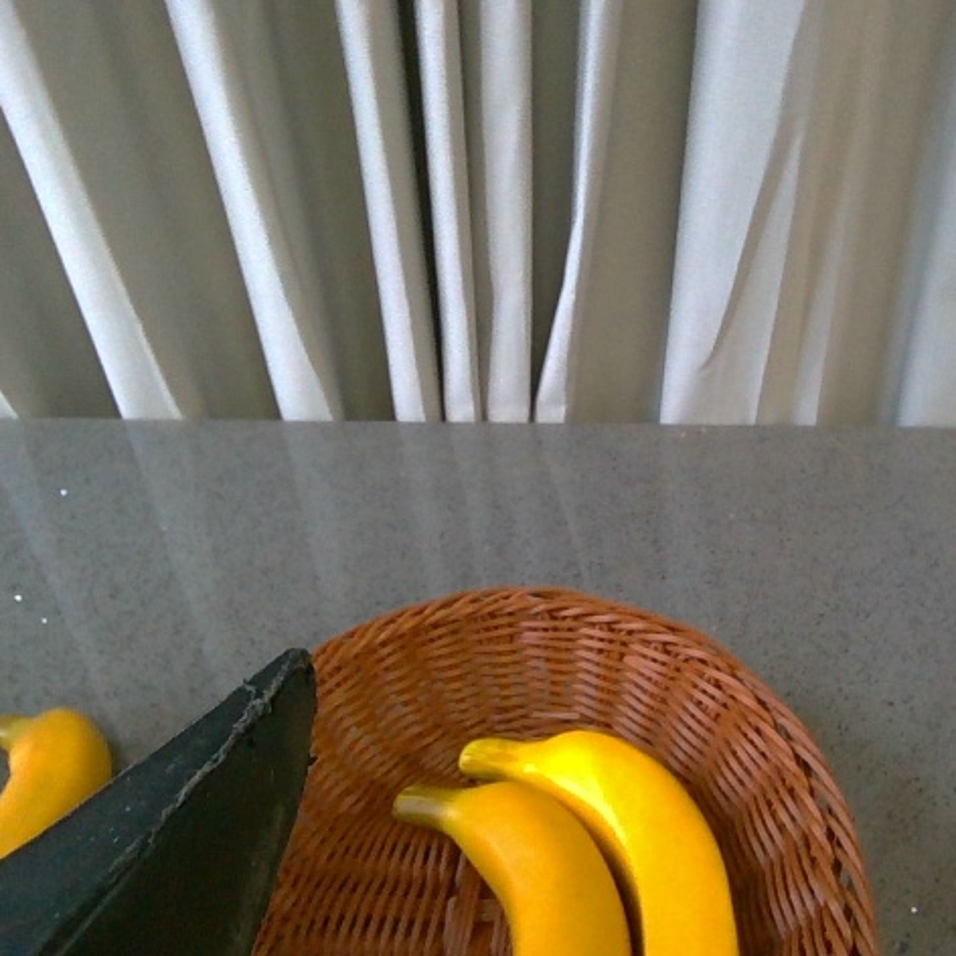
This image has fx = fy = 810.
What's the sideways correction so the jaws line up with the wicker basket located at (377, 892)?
Left 8.6 cm
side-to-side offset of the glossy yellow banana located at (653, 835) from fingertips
Right 1.6 cm
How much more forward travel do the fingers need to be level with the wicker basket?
Approximately 11.2 cm
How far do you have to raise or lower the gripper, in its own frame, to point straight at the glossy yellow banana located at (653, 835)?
Down 17.1 cm
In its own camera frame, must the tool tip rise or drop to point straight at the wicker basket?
Down
